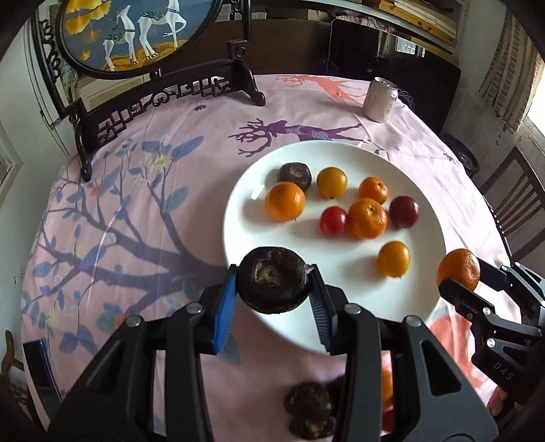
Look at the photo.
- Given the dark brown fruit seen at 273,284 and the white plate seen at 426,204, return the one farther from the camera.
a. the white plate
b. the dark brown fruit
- a
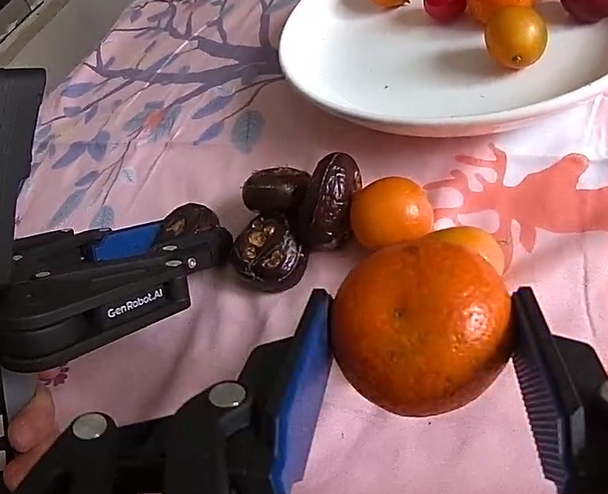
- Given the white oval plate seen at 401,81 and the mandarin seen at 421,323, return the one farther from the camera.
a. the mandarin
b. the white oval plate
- b
